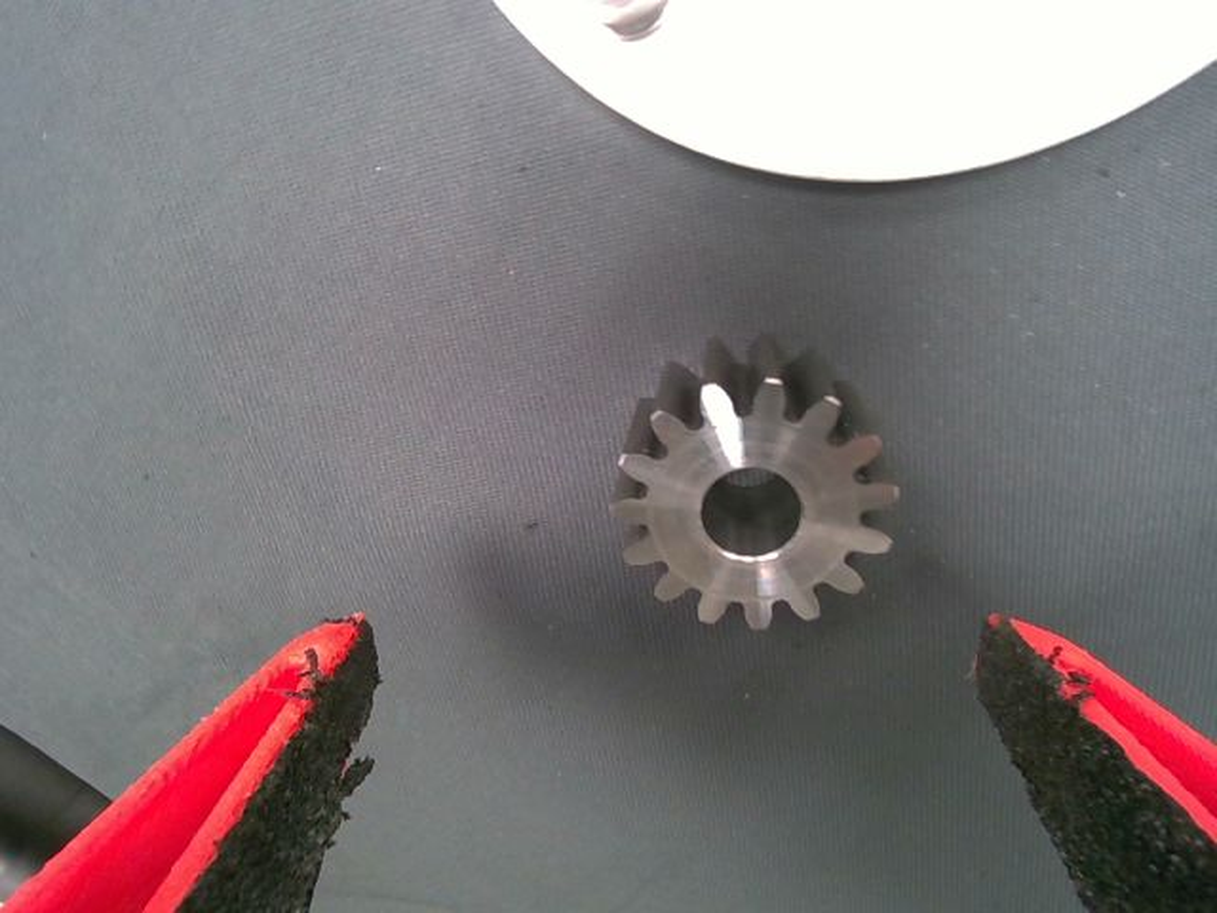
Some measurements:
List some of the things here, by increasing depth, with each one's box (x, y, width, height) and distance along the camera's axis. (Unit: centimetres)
- white round plate: [496, 0, 721, 181], 10.0 cm
- metal gear: [612, 337, 286, 293], 12.6 cm

